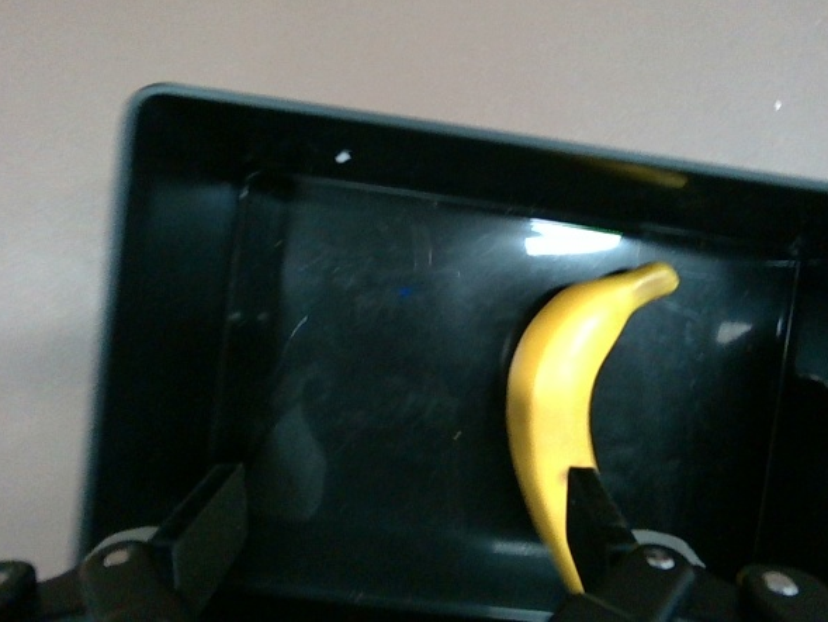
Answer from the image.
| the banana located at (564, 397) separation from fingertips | 4.4 inches |
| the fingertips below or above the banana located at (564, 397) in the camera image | below |
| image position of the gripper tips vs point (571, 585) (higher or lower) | higher |
